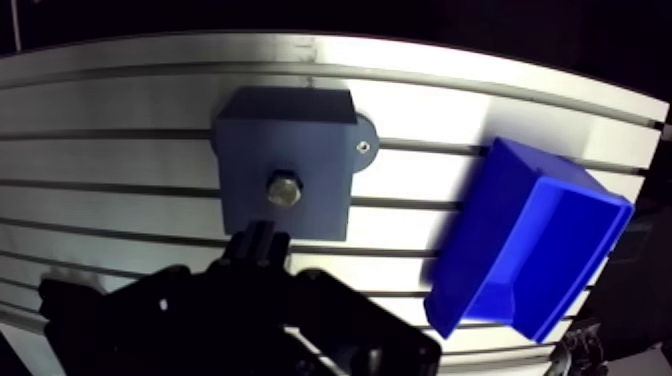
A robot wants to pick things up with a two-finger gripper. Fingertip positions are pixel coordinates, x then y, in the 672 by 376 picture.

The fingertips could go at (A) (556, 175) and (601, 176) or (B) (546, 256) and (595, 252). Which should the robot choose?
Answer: B

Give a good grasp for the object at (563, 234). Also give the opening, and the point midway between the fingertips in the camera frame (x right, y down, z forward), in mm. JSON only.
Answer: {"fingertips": [[556, 197], [576, 142]], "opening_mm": 45, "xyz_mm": [168, -20, 236]}

